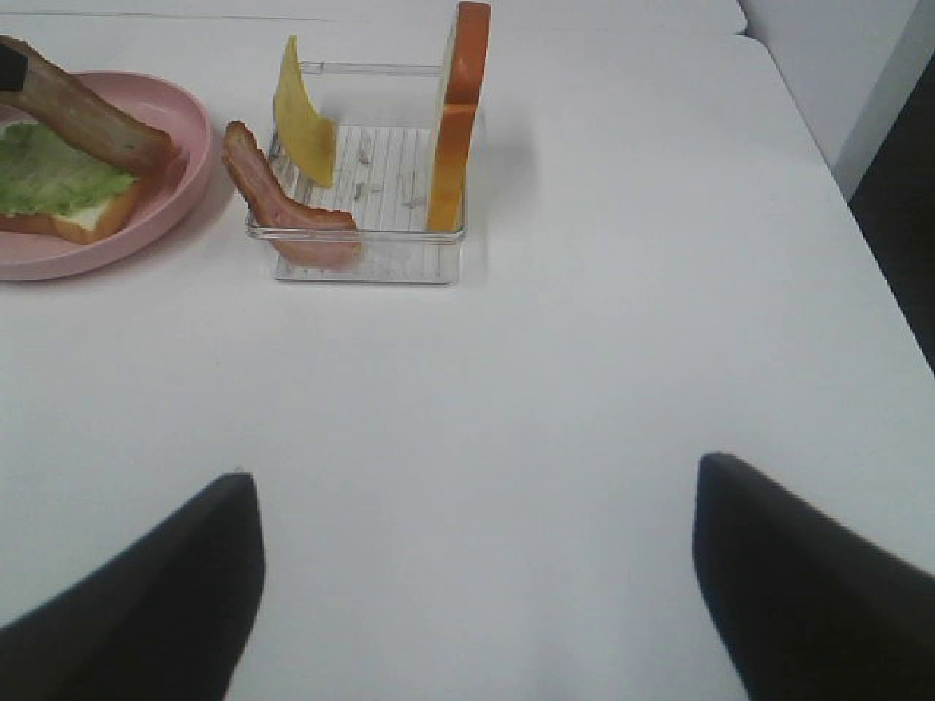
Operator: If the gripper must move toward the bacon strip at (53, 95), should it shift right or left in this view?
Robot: left
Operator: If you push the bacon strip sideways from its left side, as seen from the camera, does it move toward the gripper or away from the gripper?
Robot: toward the gripper
